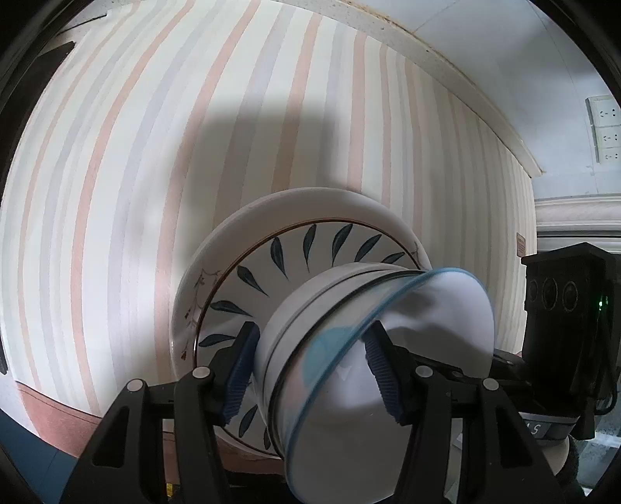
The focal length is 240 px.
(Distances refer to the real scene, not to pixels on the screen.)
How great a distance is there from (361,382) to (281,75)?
0.255 meters

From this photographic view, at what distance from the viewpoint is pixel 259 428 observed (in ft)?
0.432

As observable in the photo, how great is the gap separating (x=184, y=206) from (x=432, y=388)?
166mm

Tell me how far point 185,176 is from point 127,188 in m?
0.044

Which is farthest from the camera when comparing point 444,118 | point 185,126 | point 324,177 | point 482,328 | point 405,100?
point 444,118

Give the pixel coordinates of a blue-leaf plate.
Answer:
(280, 267)

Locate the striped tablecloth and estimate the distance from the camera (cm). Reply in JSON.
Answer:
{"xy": [193, 163], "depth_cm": 13.7}

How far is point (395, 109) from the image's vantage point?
0.207 metres

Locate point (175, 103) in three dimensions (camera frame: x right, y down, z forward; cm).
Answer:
(-10.3, -12.0, 12.6)

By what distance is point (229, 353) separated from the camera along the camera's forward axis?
3.56 inches

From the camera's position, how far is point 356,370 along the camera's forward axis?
0.492ft

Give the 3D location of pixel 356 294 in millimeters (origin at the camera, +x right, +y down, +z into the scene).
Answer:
(17, 13, 93)

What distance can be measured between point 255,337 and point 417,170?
0.733 feet

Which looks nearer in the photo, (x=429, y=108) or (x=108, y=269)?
(x=108, y=269)

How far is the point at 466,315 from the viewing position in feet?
0.370

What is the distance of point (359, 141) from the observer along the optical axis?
187 mm

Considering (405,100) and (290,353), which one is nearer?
(290,353)

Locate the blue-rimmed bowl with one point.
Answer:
(434, 316)

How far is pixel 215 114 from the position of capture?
139mm

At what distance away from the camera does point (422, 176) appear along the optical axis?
0.224m
